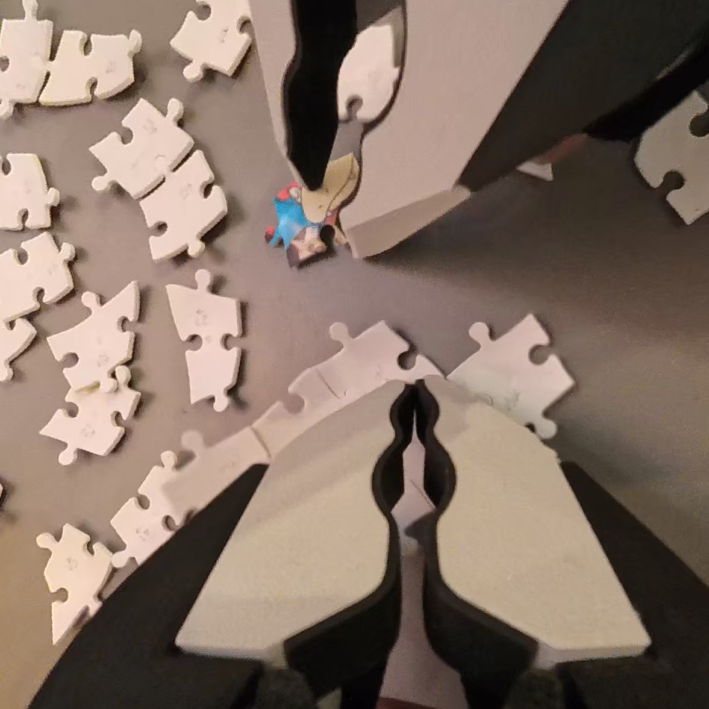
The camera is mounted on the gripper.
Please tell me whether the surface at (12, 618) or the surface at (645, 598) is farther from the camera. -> The surface at (12, 618) is further away.
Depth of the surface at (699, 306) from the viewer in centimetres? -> Approximately 12.2 centimetres.
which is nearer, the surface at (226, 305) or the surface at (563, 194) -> The surface at (563, 194), it seems.
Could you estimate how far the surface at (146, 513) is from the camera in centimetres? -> The surface at (146, 513) sits about 17.2 centimetres away.
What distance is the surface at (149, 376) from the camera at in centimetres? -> Approximately 17.9 centimetres.
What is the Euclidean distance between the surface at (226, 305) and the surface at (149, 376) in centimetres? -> approx 3.9 centimetres
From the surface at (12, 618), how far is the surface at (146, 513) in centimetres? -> Around 7.7 centimetres, point to point.
